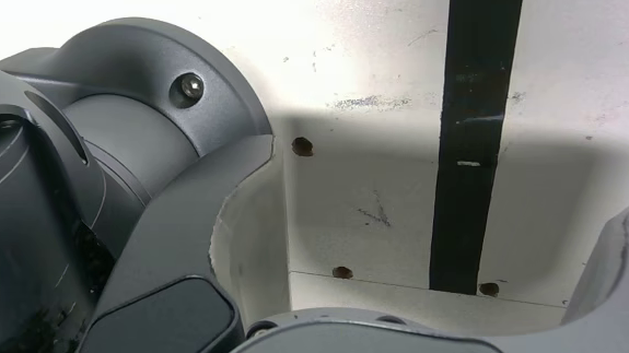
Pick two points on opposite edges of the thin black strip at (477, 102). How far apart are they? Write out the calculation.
True size ~ 2.0 cm
Opposite edges: (443, 98), (506, 106)
Apparent size = sqrt((506 - 443)**2 + (106 - 98)**2) = 64 px
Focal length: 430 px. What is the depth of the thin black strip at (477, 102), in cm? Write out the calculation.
Distance from the camera = focal length * true size / apparent size = 430 * 2.0 / 64 = 13.4 cm
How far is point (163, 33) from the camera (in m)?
0.153
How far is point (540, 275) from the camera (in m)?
0.174
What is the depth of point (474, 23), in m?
0.130
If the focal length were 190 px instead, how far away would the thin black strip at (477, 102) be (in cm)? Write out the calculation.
Distance from the camera = focal length * true size / apparent size = 190 * 2.0 / 64 = 5.9 cm
